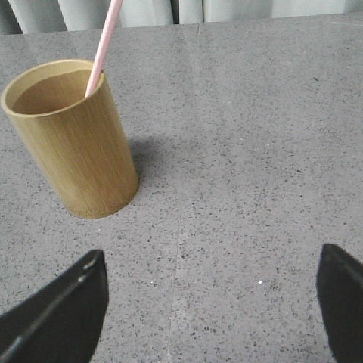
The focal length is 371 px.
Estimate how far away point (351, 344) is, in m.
0.093
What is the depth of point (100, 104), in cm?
29.2
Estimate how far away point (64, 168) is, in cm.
30.9
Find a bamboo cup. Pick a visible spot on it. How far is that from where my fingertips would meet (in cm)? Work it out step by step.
Where the fingertips would meet: at (221, 274), depth ~ 11.7 cm
Bamboo cup: at (74, 139), depth ~ 29.0 cm
Ahead = object depth - fingertip depth = 29.0 - 11.7 = 17.3 cm
Right of the fingertips ~ -10.9 cm
Down from the fingertips ~ -5.8 cm
Distance = sqrt(ahead**2 + right**2 + down**2) = sqrt(17.3**2 + (-10.9)**2 + (-5.8)**2) = 21.3 cm
